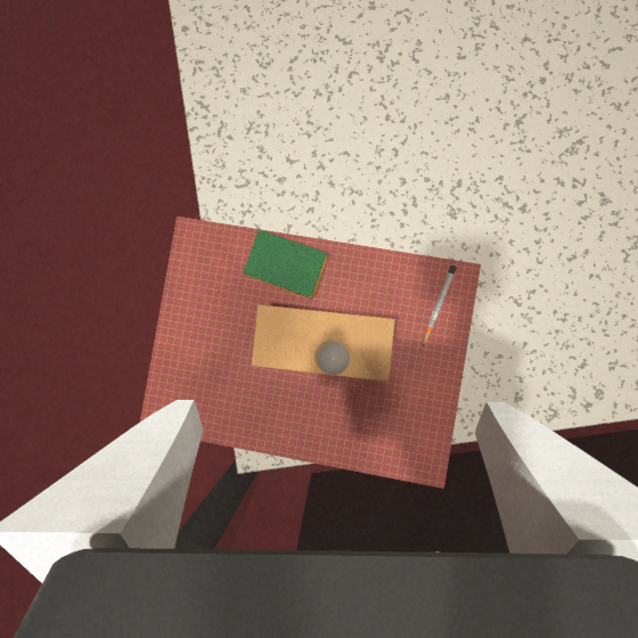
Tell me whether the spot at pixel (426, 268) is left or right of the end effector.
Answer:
right
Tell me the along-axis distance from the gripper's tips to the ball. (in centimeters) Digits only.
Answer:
23.2
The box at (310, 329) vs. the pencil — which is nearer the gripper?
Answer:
box
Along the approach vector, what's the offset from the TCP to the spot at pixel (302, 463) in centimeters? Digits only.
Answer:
23.1
